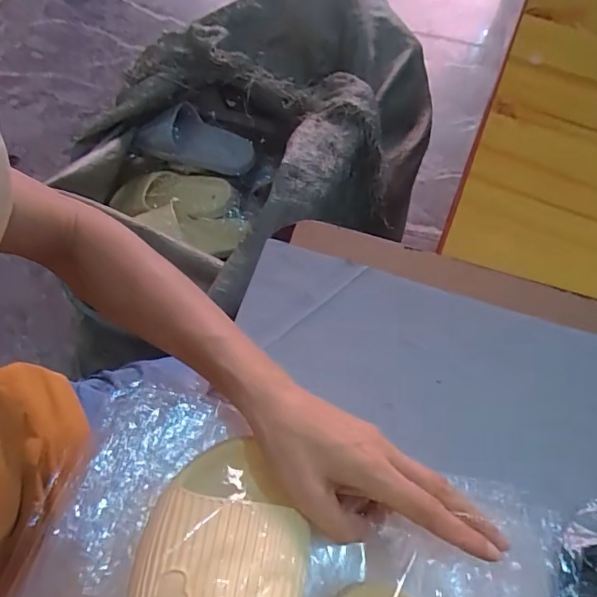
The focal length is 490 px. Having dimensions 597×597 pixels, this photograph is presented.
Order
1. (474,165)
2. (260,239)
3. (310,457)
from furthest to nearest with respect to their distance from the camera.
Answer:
(260,239) > (474,165) > (310,457)

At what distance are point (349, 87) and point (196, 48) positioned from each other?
313mm

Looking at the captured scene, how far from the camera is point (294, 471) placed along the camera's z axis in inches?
11.78

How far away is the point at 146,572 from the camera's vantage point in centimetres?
28.0

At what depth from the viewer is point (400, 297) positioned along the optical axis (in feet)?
1.396

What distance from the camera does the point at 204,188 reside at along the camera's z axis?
3.131 ft

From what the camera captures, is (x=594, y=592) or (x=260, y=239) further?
(x=260, y=239)

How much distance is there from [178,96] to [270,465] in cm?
87.5

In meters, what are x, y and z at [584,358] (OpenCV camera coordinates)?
(0.238, 0.050, 0.405)

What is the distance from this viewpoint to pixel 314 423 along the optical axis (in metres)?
0.310

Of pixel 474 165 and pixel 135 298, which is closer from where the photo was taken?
pixel 135 298

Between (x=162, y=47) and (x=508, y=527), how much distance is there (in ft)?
3.269

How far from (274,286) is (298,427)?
151 mm

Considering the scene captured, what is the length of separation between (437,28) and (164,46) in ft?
4.429

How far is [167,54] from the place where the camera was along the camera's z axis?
0.967 metres

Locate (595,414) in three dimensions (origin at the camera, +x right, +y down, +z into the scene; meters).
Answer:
(0.237, 0.092, 0.388)

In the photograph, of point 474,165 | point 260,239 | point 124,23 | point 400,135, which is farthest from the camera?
point 124,23

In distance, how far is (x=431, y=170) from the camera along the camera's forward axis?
148.0cm

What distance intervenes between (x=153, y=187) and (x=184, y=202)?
6.5cm

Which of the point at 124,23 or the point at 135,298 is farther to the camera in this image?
the point at 124,23

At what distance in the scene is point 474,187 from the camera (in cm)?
48.3

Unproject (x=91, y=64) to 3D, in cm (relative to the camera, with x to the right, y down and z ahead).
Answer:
(-71.4, -80.8, 168.3)

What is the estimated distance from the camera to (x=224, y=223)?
914 mm
